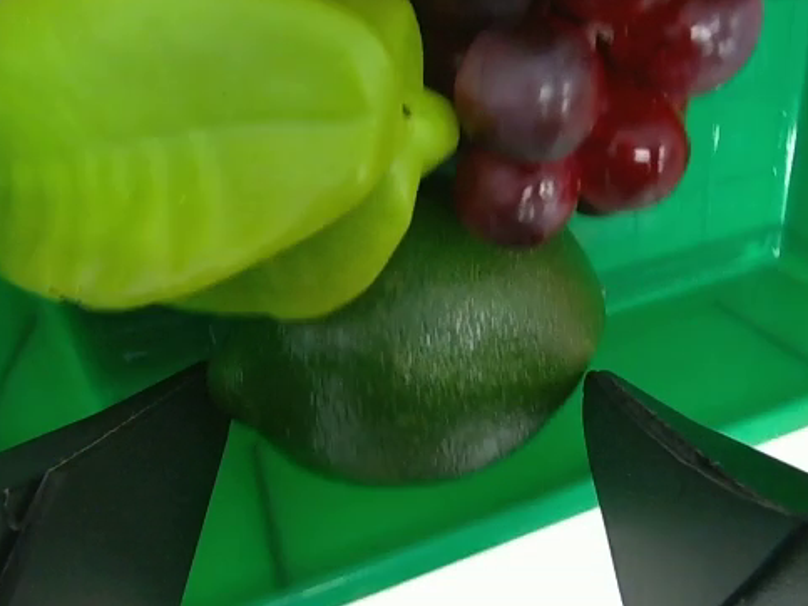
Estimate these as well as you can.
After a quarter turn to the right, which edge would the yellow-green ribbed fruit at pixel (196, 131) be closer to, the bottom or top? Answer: top
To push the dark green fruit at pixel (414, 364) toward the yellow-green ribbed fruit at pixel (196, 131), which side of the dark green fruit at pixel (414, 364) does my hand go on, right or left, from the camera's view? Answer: right
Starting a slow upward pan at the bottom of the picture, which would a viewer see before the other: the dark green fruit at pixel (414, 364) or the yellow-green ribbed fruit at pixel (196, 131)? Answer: the dark green fruit
